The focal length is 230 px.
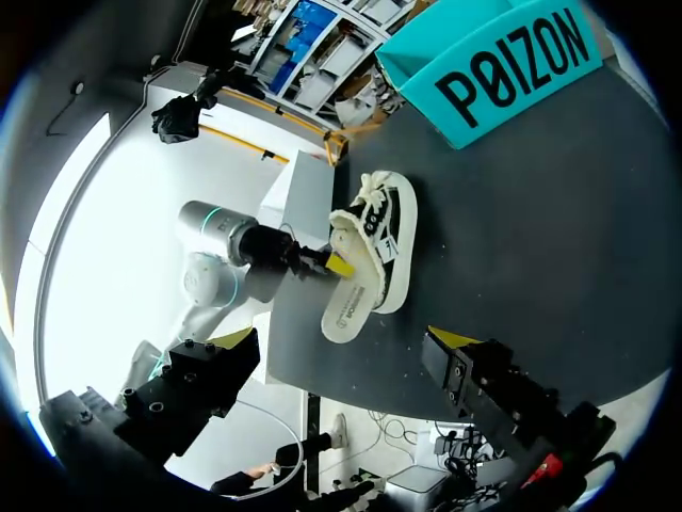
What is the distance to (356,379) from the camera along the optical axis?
0.368 m

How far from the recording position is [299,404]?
1.513m

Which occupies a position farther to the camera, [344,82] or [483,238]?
[344,82]

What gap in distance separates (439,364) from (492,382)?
0.037m

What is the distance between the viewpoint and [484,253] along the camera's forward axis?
0.250 m

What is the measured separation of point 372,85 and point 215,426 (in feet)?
10.302

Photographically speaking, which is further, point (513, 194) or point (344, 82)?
point (344, 82)

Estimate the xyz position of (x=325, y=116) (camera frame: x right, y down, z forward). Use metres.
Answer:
(-0.199, -1.611, 2.315)

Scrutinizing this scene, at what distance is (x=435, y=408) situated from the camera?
23.0 cm

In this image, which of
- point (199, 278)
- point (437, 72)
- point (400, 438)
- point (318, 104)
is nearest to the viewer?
point (437, 72)

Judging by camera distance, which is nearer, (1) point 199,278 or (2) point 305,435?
(1) point 199,278

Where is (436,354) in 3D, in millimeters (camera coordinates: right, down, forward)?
(44, 47, 91)

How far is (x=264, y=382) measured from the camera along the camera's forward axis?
1110 millimetres

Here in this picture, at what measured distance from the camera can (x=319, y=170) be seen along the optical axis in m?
0.671

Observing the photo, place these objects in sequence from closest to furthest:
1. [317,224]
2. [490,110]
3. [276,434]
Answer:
[490,110]
[317,224]
[276,434]

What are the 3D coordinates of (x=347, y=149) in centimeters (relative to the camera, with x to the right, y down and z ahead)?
(6.0, -111.3, 225.7)

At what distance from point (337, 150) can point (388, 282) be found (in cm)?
229.2

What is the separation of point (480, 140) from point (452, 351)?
354mm

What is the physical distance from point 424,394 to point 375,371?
10.5cm

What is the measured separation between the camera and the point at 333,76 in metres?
1.751

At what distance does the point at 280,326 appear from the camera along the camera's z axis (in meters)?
0.720

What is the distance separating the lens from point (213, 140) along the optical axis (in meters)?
1.700

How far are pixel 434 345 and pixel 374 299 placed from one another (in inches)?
8.81
